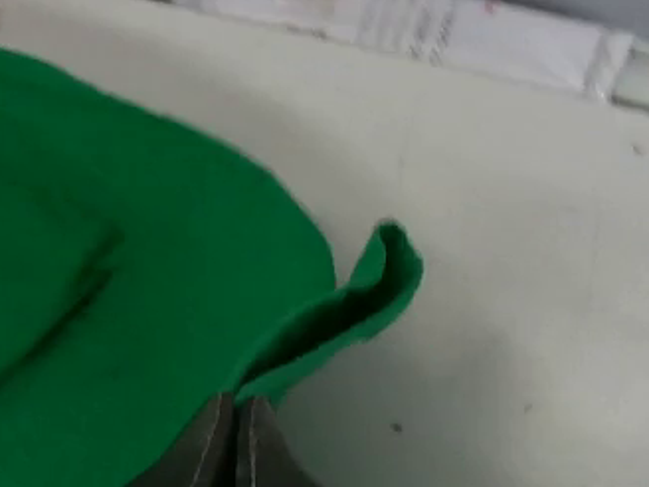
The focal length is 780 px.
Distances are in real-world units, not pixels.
Q: Measure how far pixel [278, 169] and pixel [614, 74] are from each other.
A: Pixel [278, 169] and pixel [614, 74] sit about 8.3 inches from each other.
Q: How far do you reckon pixel [560, 420] is from pixel [646, 327]?
A: The segment joining pixel [560, 420] and pixel [646, 327] has a length of 2.6 inches.
Q: Please tell me the depth of pixel [614, 74] as seen from the camera.
A: The camera sees pixel [614, 74] at a depth of 18.7 inches.
Q: Is distance camera to pixel [307, 28] smaller than 9 inches? Yes or no?
A: no
Q: What's the range from the camera to pixel [473, 327]?
A: Seen from the camera, pixel [473, 327] lies at a depth of 17.7 inches.
Q: How far does the camera sit from pixel [278, 169]?
A: The camera is separated from pixel [278, 169] by 20.4 inches.
Q: Pixel [560, 420] — depth?
A: From where the picture was taken, pixel [560, 420] is about 16.6 inches away.
